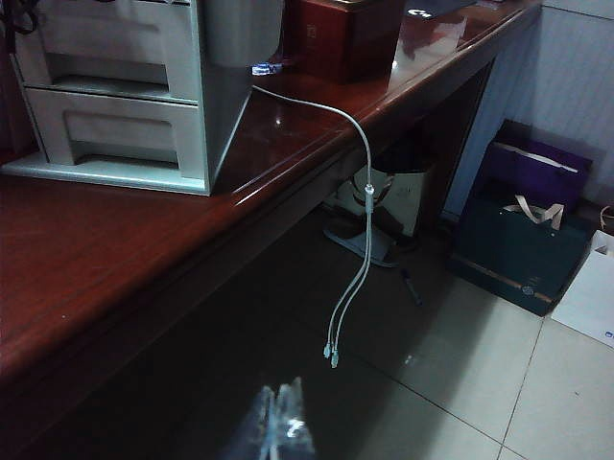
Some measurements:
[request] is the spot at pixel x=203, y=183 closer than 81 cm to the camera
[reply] yes
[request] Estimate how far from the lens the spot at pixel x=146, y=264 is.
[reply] approx. 27.2 cm
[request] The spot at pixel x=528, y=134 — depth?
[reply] approx. 128.9 cm
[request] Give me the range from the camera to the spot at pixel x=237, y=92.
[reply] approx. 40.1 cm
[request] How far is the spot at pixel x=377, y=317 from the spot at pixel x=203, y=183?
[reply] approx. 99.7 cm
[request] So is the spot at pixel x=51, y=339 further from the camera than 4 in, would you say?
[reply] yes
